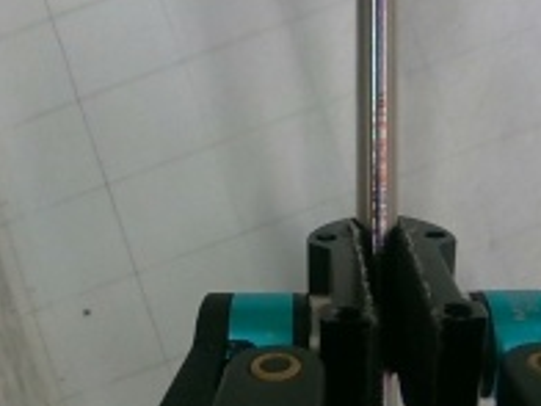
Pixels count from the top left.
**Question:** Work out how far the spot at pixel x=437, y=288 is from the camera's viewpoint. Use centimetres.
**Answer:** 7.9

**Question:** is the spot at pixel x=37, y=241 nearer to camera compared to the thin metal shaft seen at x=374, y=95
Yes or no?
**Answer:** no

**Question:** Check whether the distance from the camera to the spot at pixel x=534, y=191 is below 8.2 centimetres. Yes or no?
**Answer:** no

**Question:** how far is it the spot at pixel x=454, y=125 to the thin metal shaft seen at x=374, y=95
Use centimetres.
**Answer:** 3.2

